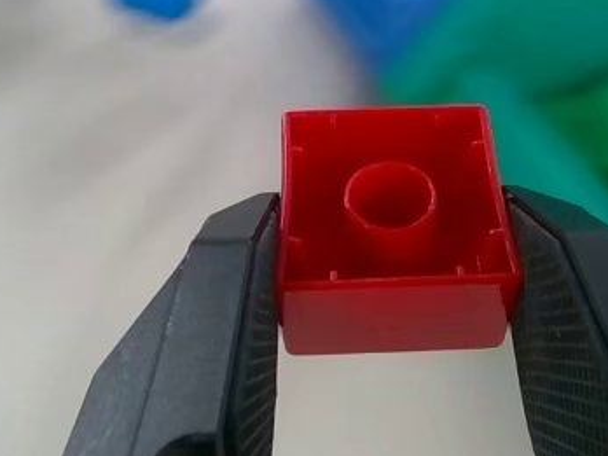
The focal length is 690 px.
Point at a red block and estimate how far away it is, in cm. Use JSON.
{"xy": [399, 229], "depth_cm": 8.7}
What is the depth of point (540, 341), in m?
0.079
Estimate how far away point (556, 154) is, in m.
0.162
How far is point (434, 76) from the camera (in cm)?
19.0
